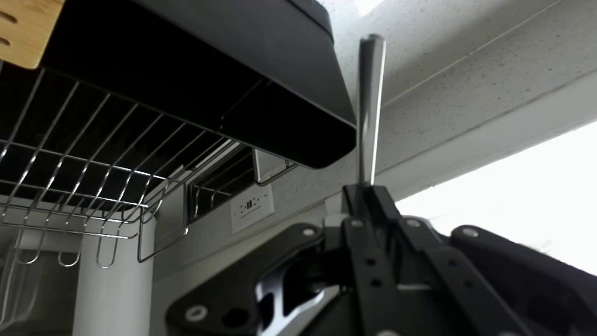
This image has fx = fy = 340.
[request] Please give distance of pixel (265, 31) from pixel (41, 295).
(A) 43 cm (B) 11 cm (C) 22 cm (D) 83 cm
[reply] (D) 83 cm
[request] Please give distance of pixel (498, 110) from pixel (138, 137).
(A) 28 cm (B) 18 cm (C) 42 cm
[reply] (C) 42 cm
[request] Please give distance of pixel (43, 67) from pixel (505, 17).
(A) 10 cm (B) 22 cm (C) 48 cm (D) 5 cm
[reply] (C) 48 cm
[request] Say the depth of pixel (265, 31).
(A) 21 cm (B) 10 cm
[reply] (A) 21 cm
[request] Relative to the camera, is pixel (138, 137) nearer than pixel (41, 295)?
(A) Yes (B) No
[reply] (A) Yes
